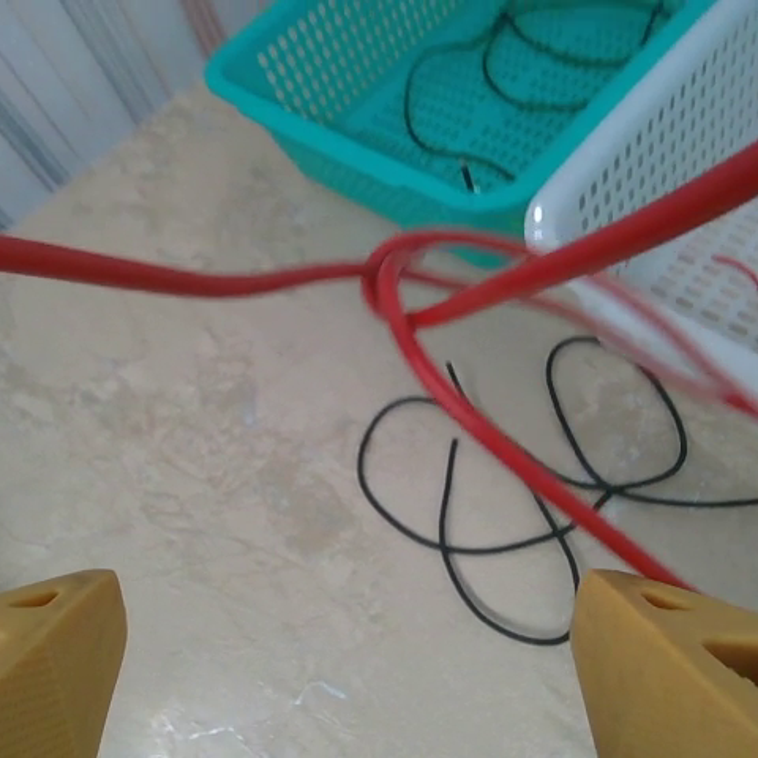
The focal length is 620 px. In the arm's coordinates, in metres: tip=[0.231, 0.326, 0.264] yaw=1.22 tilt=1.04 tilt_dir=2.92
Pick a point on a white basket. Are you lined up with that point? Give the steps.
White basket: pixel (755, 59)
Where the gripper would land if it went straight down: (463, 713)
Error right in the picture ≈ 0.212 m
Error up in the picture ≈ 0.338 m
Picture right, in the arm's axes = (cos(yaw), sin(yaw)) = (cos(1.22), sin(1.22)) = (0.344, 0.939)
Picture up, in the arm's axes = (-sin(yaw), cos(yaw)) = (-0.939, 0.344)
Move = error right × picture right + error up × picture up = 0.212 × (0.344, 0.939) + 0.338 × (-0.939, 0.344) = (-0.244, 0.315) m
New position = tip + move = (0.231, 0.326) + (-0.244, 0.315) = (-0.013, 0.641) m
Distance to move = √((-0.244)² + 0.315²) = 0.398 m
Lined up (within 0.02 m)? 0.398 ≥ 0.02, so no
